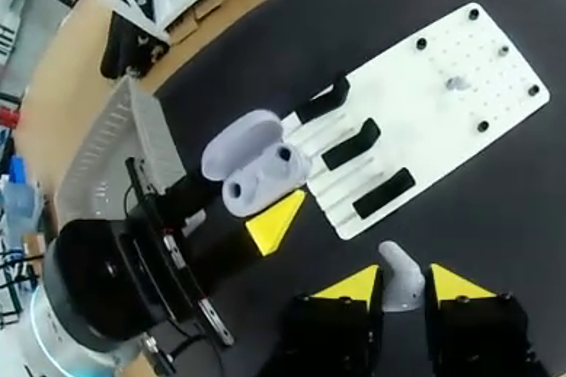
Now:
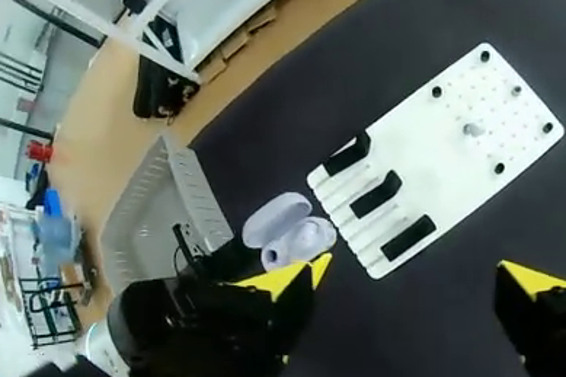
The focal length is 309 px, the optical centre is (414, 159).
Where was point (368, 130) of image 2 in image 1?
[348, 77]
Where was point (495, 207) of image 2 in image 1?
[475, 167]
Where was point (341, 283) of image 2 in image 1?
[307, 241]
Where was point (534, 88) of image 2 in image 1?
[522, 51]
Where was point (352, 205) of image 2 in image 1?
[324, 156]
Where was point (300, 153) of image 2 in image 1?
[270, 101]
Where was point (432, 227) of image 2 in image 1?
[411, 182]
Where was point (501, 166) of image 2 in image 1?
[484, 124]
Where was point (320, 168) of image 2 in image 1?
[292, 115]
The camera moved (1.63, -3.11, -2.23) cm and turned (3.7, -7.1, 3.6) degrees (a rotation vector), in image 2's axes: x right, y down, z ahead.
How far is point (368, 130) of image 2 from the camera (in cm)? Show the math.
Match in image 1: (348, 77)
Lens distortion: small
With the camera's turn undone = (348, 77) rotated by (-3.7, 7.1, -3.6) degrees = (384, 102)
Shift in y = 102 - 130 = -28 px
Pixels from centre = 102 - 159 = -57 px
Depth = (focal length * move down - pixels from centre * move ahead) / shift = (309 * (-3.11) - (-57) * (-2.23)) / (-28) = (-960.99 - 127.11) / (-28) = -1088.1 / (-28) = 38.9 cm
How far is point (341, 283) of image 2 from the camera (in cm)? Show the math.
Match in image 1: (307, 241)
Lens distortion: too large to triangulate
Depth by eye ≈ 35.9 cm
